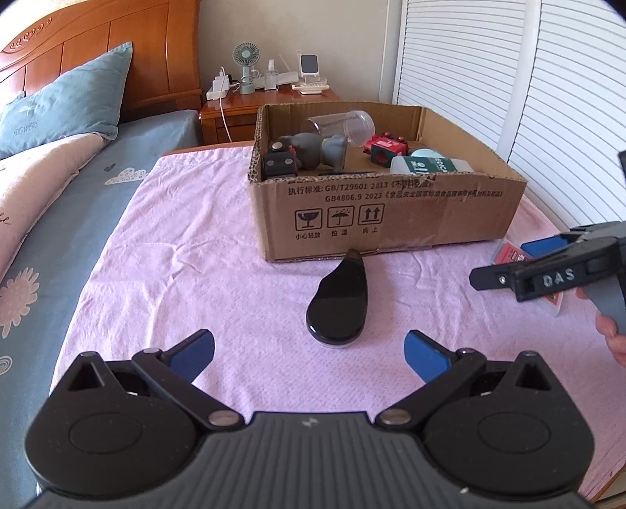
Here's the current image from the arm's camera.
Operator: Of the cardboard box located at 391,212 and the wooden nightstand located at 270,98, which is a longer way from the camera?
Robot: The wooden nightstand lies farther out.
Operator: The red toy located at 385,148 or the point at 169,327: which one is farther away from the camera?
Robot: The red toy located at 385,148 is further away.
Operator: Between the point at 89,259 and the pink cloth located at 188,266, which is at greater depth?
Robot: It would be the point at 89,259.
